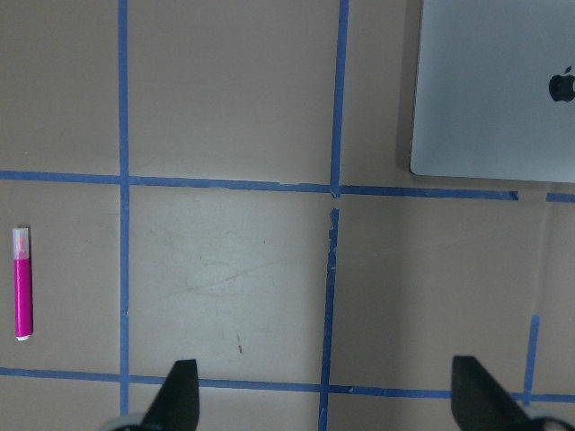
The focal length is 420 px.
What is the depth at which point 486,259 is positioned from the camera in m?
0.48

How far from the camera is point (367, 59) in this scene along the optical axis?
45.4cm

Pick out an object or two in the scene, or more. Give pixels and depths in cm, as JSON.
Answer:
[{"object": "pen", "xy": [22, 283], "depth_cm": 48.2}]

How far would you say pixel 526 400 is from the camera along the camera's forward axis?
496mm

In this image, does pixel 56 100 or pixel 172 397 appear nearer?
pixel 172 397

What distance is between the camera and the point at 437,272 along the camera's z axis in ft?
1.58

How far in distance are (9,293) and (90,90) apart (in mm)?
259

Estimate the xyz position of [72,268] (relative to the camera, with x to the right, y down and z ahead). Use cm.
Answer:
(-25.6, 6.1, 48.9)

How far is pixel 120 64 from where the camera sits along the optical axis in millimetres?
460

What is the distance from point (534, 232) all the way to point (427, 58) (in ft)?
0.75

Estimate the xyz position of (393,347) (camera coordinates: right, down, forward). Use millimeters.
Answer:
(123, 154, 492)

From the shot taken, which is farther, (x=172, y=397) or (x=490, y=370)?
(x=490, y=370)

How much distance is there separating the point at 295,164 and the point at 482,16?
252mm

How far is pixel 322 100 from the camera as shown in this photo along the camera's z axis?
46.0cm

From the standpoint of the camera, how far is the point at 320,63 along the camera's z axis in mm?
456

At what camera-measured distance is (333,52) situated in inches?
17.87

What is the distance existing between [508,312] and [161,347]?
0.41m

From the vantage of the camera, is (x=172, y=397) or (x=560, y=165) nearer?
(x=172, y=397)
